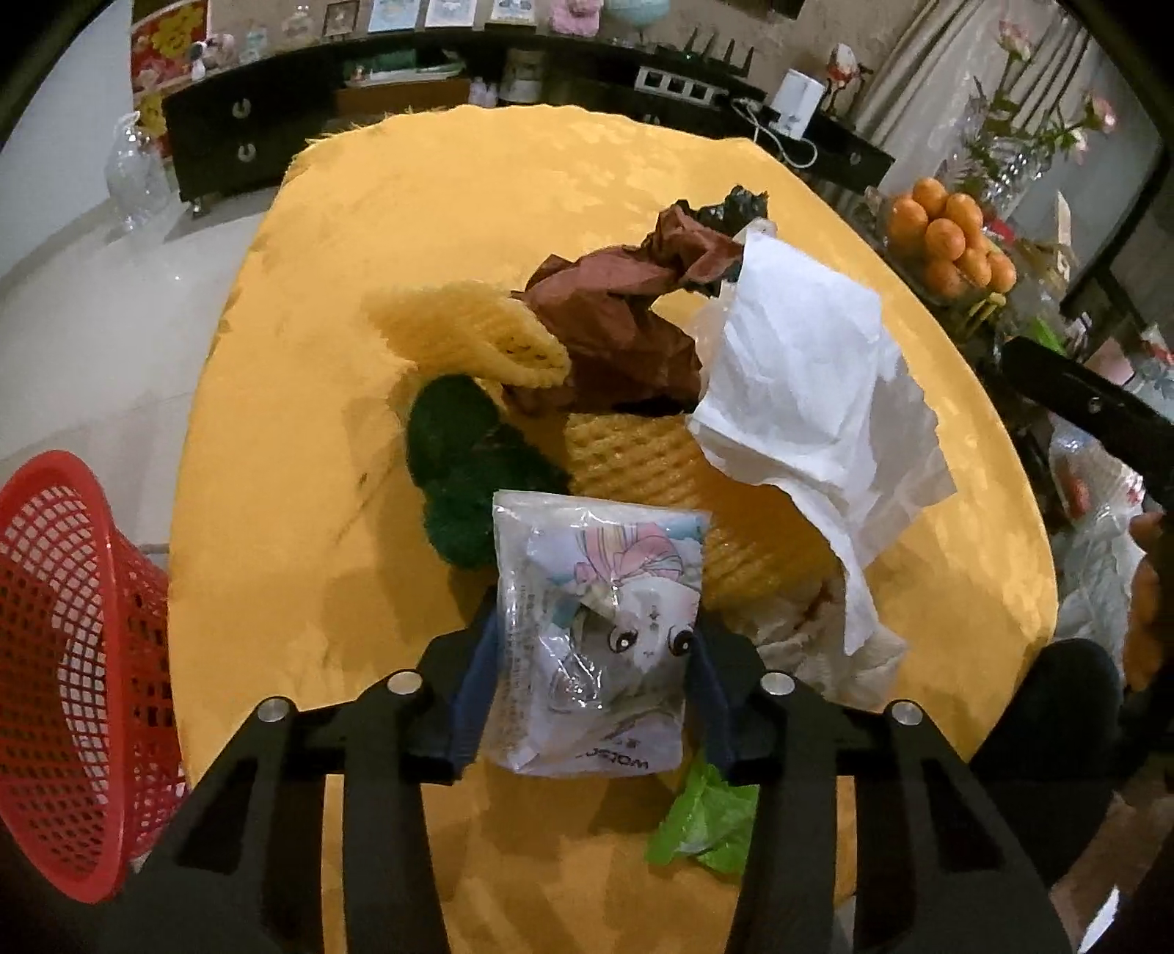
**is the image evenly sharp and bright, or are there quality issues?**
It's somewhat soft and grainy, with wide-angle distortion and dark corners.

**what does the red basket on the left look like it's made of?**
The red basket looks like it's made of plastic.

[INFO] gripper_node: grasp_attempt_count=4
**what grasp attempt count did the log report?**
The log reported a grasp attempt count of 4.

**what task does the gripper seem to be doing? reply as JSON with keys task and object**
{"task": "picking up an item from a cluttered table", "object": "clear-wrapped packet with a cartoon face"}

**With the gripper opened to 0.8 inches, will the toy packet @ x=598, y=630 fit between the fingers? Return a boolean.**
false

